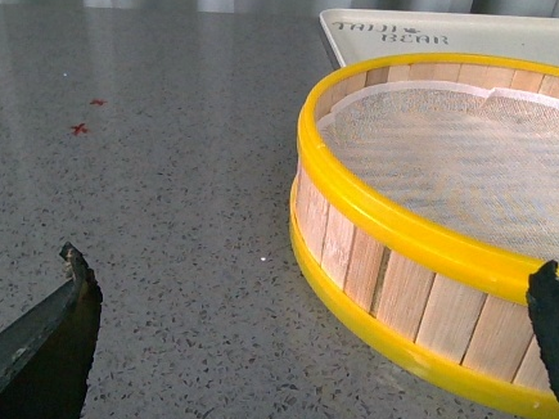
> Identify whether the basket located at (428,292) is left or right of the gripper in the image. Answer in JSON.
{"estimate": "right"}
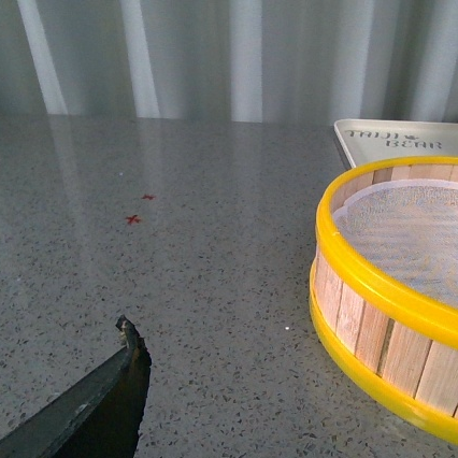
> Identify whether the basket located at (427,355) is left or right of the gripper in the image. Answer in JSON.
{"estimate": "right"}
